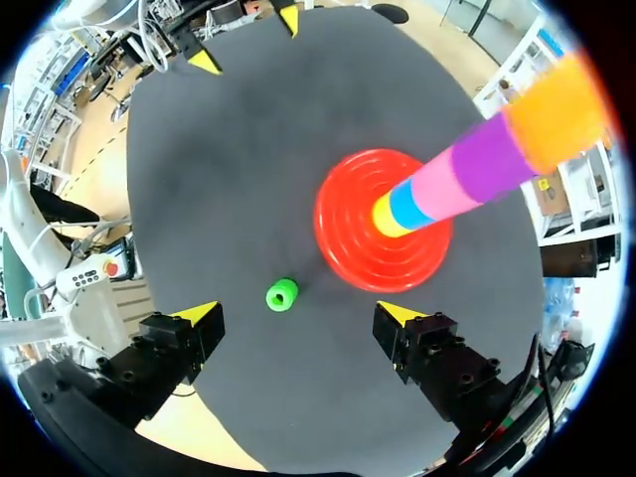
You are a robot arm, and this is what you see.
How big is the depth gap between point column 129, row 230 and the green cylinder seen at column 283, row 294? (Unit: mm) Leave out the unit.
523
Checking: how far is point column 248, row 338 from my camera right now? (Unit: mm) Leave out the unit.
228
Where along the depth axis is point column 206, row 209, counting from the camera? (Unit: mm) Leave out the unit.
251
